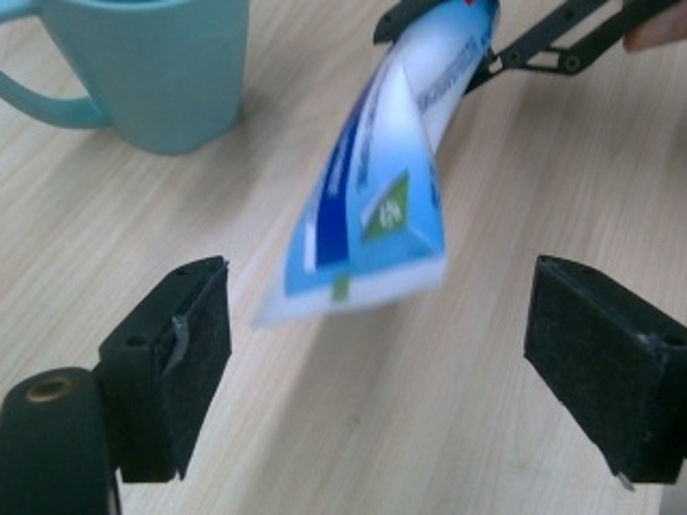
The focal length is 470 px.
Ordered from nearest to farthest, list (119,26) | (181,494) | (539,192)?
(119,26)
(181,494)
(539,192)

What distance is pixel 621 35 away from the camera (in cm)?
17.4

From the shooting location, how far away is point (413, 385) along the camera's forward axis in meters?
0.225

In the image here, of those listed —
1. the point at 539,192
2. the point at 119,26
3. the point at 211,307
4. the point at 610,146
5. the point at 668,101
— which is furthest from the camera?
the point at 668,101

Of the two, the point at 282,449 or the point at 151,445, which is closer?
the point at 151,445

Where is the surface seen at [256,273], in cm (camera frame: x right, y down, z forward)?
(-4.3, 0.8, 23.0)

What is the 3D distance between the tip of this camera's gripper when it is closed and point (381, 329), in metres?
0.122

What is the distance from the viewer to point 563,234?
0.268 metres

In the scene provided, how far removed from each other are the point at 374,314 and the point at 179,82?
138 millimetres

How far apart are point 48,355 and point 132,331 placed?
6.60 inches

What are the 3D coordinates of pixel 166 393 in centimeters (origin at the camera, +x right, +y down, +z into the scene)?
(-2.6, 2.0, 6.8)

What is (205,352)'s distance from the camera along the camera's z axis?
8.4cm

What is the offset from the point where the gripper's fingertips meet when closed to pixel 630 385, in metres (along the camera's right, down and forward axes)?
(0.033, 0.010, -0.048)

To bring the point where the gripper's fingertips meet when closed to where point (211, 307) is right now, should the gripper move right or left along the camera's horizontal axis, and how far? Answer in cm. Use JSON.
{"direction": "left", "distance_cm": 3.2}

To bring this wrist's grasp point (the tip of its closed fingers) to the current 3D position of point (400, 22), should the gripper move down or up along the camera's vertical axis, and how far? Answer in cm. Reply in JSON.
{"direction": "up", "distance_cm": 10.7}

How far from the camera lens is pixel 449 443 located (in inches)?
8.59

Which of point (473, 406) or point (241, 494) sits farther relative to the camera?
point (473, 406)

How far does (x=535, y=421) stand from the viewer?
228 mm

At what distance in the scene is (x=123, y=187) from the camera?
0.233 m

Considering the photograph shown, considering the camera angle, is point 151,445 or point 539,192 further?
point 539,192

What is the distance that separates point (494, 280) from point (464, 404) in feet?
0.223

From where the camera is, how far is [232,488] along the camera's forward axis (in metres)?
0.196

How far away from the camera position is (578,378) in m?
0.078

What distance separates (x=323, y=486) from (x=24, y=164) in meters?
0.212

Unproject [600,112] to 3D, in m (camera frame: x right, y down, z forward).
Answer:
(0.167, -0.095, 0.306)

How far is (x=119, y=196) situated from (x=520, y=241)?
8.46 inches

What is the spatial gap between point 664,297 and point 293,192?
0.216 metres
